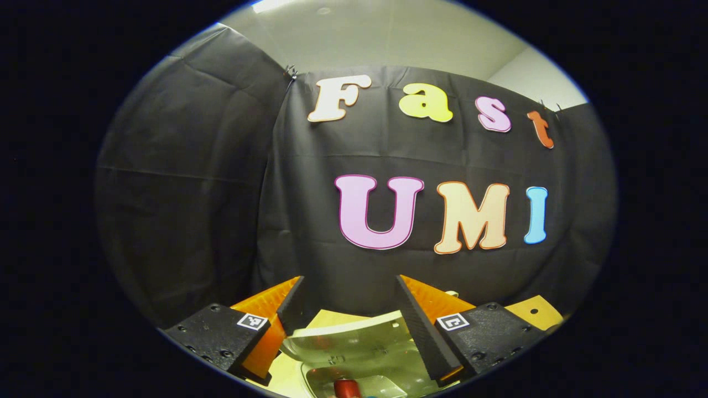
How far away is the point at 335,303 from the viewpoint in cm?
60.1

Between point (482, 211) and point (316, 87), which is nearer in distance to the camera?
point (482, 211)

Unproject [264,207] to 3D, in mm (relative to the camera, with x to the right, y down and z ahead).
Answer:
(-365, 27, 641)

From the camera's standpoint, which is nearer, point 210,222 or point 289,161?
point 210,222

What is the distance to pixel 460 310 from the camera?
0.236 feet

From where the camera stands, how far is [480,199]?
20.04 inches

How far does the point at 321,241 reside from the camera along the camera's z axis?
1.998 feet

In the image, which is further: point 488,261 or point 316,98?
point 316,98

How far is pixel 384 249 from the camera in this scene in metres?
0.570

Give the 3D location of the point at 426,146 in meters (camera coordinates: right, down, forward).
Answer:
(0.253, -0.216, 0.549)

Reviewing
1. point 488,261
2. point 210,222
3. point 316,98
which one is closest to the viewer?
point 210,222

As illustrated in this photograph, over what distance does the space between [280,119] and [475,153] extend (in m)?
0.825

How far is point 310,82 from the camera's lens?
0.649 meters

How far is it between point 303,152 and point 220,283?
640 mm

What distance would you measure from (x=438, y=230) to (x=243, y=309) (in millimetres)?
586

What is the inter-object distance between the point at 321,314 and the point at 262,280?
0.311 meters

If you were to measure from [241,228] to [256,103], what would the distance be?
0.563 m

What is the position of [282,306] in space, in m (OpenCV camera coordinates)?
(-0.048, 0.080, 0.090)

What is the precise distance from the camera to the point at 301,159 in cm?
62.9

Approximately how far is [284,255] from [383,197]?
1.523 ft

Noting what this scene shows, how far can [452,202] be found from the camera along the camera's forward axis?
52.8 centimetres

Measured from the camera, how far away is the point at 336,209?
59.9 cm

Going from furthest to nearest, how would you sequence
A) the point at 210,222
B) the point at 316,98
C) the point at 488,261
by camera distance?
1. the point at 316,98
2. the point at 488,261
3. the point at 210,222
